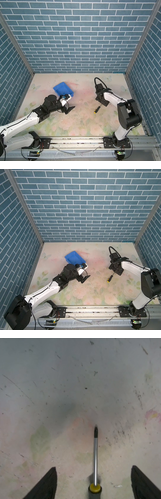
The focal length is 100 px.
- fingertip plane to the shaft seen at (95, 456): 3.4 cm
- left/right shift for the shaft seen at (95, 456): 0.7 cm right
